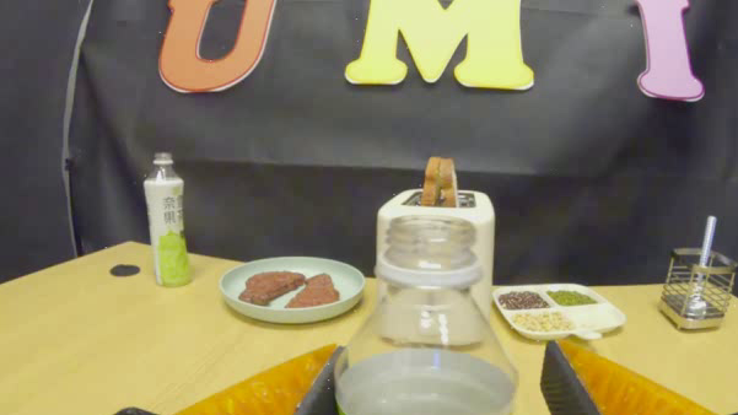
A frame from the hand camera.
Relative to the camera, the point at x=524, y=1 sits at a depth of 61.7 cm.
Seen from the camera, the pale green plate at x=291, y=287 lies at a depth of 56.2 cm.
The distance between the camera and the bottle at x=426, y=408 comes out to 10.1 cm.
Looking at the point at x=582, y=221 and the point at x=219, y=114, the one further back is the point at x=219, y=114.
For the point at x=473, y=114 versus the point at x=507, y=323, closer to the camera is the point at x=507, y=323.
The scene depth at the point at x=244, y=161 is 72.3 cm.
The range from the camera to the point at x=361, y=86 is 68.2 cm.
